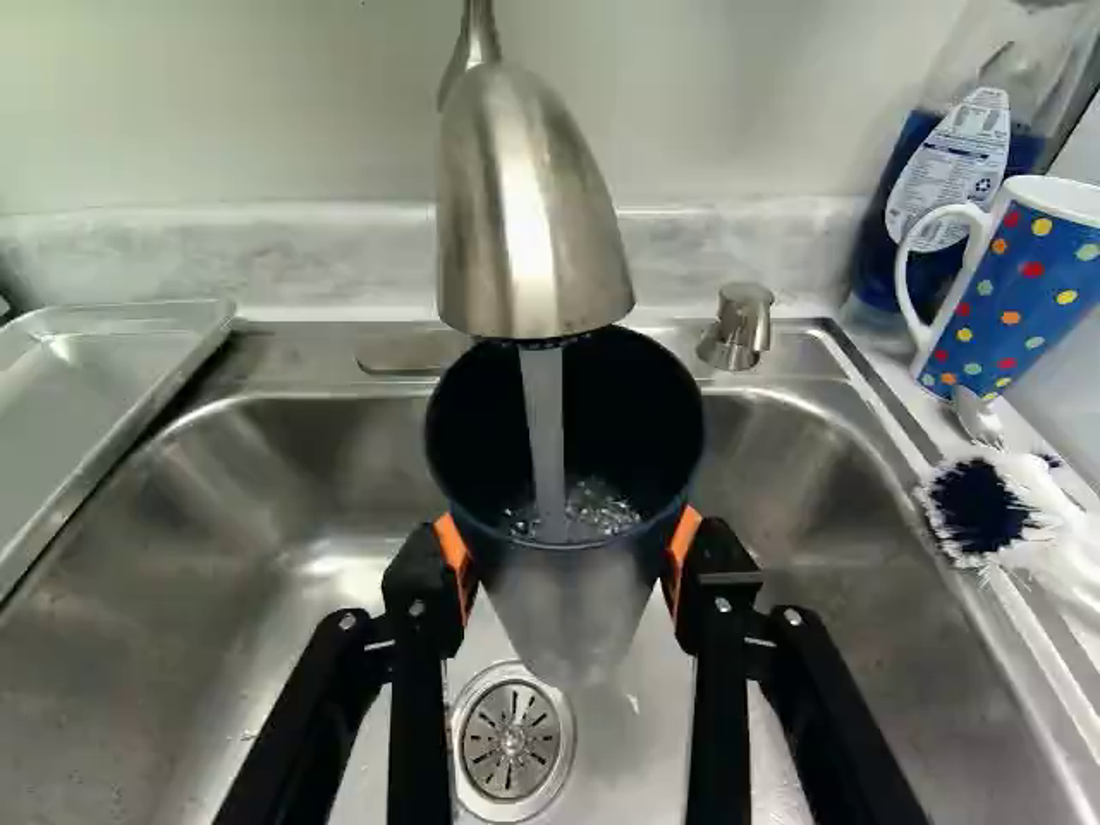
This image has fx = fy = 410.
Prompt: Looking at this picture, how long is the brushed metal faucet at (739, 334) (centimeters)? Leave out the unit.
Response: 7.0

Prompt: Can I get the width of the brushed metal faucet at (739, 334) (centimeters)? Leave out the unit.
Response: 4.3

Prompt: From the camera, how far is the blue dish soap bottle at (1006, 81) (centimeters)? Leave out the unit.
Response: 26.9

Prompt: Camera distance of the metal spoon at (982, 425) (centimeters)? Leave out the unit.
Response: 28.0

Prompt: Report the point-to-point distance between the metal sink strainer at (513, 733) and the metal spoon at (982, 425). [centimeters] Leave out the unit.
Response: 44.3

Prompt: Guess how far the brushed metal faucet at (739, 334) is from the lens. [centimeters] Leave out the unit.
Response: 32.9

